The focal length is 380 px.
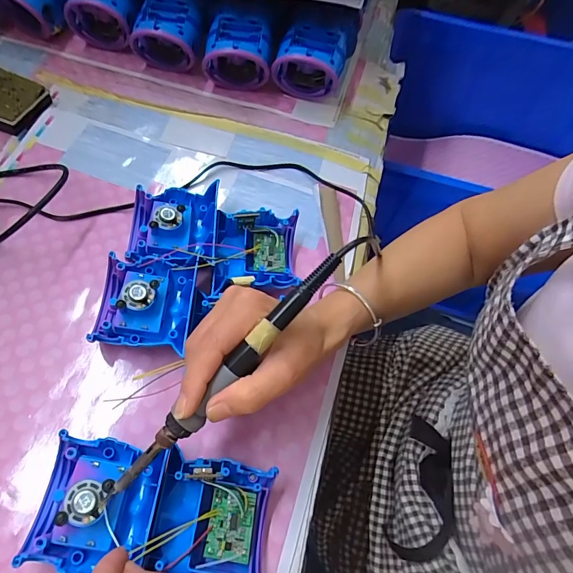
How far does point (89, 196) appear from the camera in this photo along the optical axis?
392 millimetres

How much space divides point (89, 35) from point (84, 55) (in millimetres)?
27

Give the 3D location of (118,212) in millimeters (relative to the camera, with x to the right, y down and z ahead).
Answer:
(-177, -76, 385)

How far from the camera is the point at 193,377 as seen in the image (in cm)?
22.2

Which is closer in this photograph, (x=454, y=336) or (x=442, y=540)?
(x=442, y=540)

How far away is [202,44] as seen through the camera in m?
0.49

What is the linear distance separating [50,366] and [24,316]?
0.06m

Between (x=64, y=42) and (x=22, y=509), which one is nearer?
(x=22, y=509)

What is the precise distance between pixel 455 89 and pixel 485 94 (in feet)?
0.24

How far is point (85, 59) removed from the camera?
50.1 centimetres

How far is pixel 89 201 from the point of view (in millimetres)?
389

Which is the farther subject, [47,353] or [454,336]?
[454,336]

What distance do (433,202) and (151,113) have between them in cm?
47.4

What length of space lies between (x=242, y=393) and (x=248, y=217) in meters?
0.19

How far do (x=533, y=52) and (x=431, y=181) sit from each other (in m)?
0.53

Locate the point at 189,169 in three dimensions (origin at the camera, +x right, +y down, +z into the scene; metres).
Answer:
(-0.111, -0.129, 0.425)

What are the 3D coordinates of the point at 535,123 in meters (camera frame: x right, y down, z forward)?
(0.586, -0.387, 1.037)

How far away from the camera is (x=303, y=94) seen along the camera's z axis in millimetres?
517

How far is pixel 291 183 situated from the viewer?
44.1 cm

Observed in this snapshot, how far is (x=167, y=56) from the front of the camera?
1.621 feet

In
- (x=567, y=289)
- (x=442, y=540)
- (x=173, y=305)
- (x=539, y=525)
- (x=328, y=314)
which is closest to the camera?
(x=539, y=525)

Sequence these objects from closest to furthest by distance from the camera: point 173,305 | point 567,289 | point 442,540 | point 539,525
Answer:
point 539,525, point 567,289, point 173,305, point 442,540

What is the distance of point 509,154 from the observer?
1.07 m
